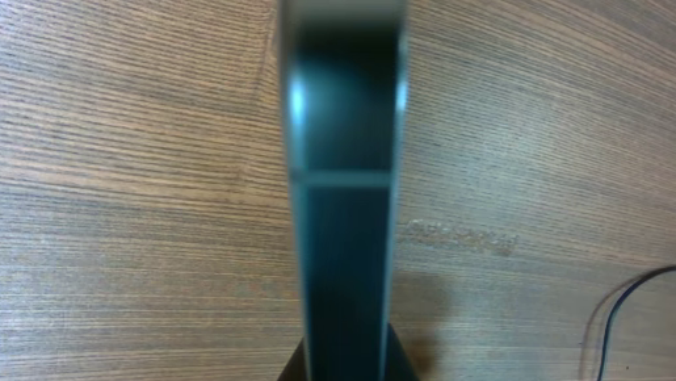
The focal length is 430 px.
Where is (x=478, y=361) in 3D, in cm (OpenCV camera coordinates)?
(10.8, 13.2, 32.2)

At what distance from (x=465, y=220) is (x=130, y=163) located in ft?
0.624

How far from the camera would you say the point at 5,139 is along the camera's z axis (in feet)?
0.576

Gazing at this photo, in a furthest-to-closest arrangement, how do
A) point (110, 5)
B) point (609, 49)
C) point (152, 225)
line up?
1. point (609, 49)
2. point (152, 225)
3. point (110, 5)

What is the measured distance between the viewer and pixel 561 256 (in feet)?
1.009

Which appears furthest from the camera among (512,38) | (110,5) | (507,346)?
(507,346)

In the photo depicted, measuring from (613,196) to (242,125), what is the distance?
0.878 feet

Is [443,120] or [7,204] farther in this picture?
[443,120]

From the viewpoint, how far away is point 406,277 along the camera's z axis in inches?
10.55

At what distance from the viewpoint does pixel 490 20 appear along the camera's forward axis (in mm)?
221

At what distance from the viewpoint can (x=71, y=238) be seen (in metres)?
0.197

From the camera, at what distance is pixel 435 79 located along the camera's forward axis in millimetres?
225

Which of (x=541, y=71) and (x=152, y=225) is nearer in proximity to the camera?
(x=152, y=225)

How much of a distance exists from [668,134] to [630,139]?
3.7 cm

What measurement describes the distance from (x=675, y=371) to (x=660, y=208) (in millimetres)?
230

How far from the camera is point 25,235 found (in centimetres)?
19.1

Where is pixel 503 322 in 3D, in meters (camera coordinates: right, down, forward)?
(0.124, 0.099, 0.314)

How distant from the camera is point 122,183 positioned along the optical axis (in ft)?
0.642

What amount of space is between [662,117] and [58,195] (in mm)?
367

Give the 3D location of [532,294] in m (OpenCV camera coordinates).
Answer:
(0.146, 0.078, 0.313)

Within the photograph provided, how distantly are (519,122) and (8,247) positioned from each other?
0.269 m

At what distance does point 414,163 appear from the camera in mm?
239

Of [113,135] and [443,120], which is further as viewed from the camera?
[443,120]
